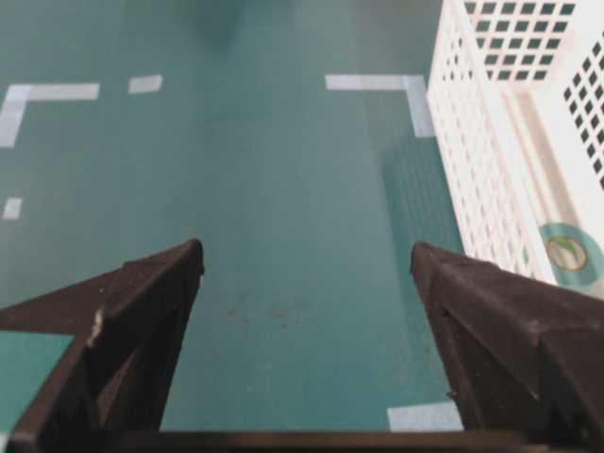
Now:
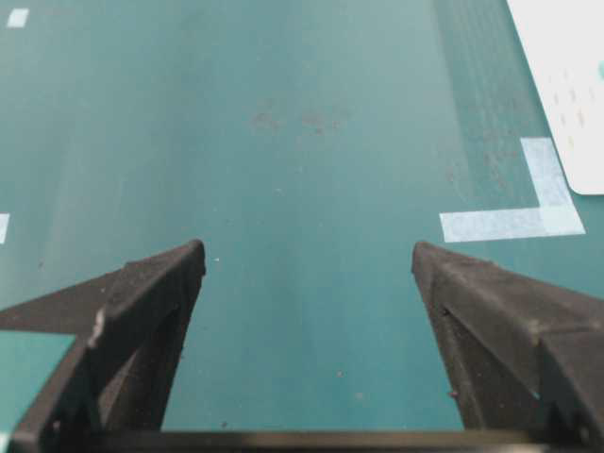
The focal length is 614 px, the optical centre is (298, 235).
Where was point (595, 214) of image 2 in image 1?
hidden
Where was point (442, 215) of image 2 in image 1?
[389, 412]
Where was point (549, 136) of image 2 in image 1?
hidden
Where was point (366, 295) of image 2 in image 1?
out of view
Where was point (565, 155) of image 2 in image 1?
hidden
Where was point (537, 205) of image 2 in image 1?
hidden
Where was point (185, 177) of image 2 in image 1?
hidden
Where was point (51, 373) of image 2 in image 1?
on the gripper
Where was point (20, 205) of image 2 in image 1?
hidden
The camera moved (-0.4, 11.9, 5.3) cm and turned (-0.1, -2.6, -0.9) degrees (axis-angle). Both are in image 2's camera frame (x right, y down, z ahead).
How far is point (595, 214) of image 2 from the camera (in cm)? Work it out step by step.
Same point in image 1: hidden, so can't triangulate
Depth: about 32.2 cm
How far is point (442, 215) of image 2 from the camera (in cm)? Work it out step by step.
Same point in image 1: (389, 412)
Lens distortion: small
With the camera's turn undone = (389, 412) rotated by (0.1, 2.6, 0.9) degrees = (415, 414)
Parallax in y = 414 - 215 = 199 px
Pixels from centre = 414 - 235 = 179 px
Depth = (focal length * move down - pixels from centre * move ahead) / parallax = (614 * 11.9 - 179 * 5.3) / 199 = (7306.6 - 948.7) / 199 = 6357.9 / 199 = 31.9 cm
